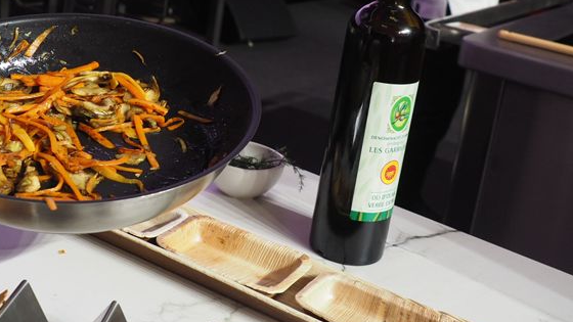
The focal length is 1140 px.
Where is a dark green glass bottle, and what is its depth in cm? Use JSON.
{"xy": [373, 106], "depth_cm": 101.8}
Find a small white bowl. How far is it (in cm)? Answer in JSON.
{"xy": [252, 176], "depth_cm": 114.3}
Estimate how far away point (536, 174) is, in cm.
171.5
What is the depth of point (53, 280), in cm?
98.0
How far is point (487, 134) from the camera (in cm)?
174.7
